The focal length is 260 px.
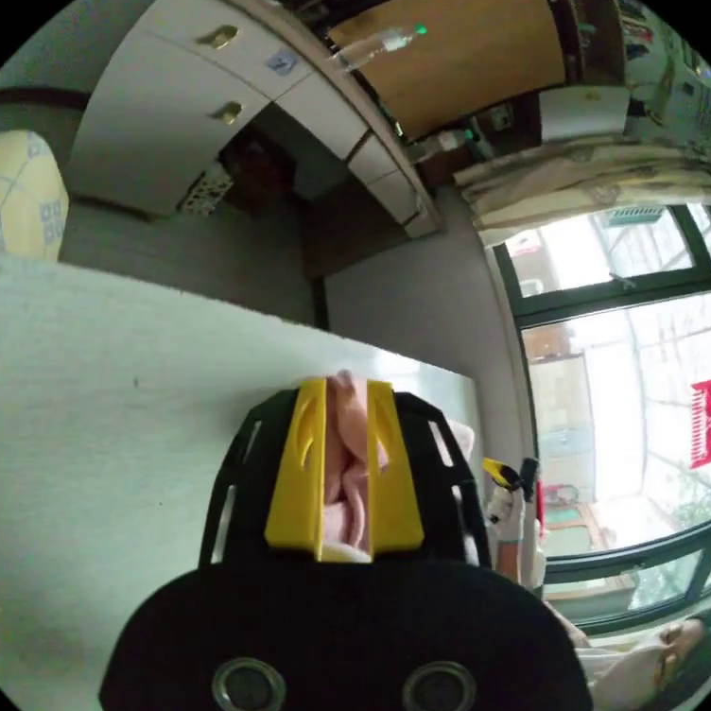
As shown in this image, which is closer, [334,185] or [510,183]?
[510,183]

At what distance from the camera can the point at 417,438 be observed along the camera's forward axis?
8.7 centimetres

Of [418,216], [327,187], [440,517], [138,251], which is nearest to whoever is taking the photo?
[440,517]

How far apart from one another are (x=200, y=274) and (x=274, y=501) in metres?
1.044

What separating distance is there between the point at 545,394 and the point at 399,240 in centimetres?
100.4

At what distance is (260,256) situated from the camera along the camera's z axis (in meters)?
1.138

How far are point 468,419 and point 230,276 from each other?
101.8 cm

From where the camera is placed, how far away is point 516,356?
0.871m

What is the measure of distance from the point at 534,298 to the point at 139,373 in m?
1.394

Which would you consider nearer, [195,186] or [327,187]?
[195,186]

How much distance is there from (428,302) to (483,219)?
1.300 ft

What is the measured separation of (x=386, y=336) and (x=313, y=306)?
0.434 meters

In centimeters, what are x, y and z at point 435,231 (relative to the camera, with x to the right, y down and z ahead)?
(34.7, -55.0, 107.3)

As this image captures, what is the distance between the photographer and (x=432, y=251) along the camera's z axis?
3.537 feet

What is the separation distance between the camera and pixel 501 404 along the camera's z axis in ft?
2.914

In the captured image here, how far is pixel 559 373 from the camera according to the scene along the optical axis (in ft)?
3.461

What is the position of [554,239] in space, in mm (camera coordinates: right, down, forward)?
(988, -606, 1046)

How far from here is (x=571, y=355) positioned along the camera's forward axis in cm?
102.6

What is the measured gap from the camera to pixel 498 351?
0.909 m

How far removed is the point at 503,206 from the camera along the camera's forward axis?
771mm

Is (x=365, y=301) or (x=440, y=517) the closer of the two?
(x=440, y=517)

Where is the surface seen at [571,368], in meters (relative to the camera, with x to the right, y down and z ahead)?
(1.040, 0.035, 1.026)

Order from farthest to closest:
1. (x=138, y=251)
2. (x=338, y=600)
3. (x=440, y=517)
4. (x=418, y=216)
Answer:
(x=418, y=216) > (x=138, y=251) > (x=440, y=517) > (x=338, y=600)
